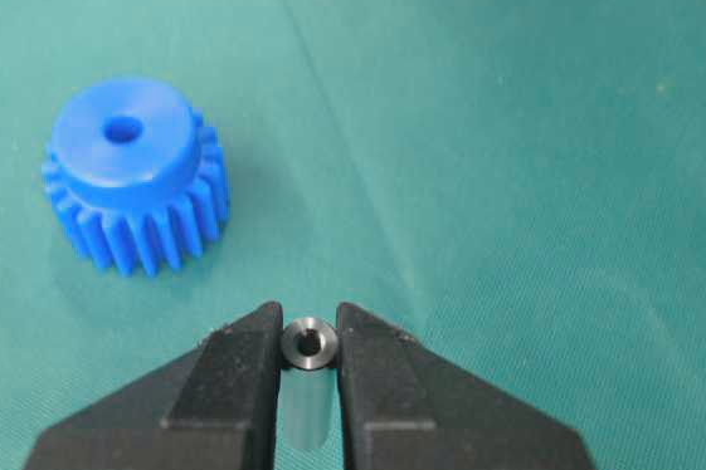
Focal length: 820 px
Prompt: narrower than 4 centimetres, the gear?
Response: No.

Prompt: How far back from the lens is the gear (centimeters)? Roughly is fine.
Response: Its depth is about 27 centimetres.

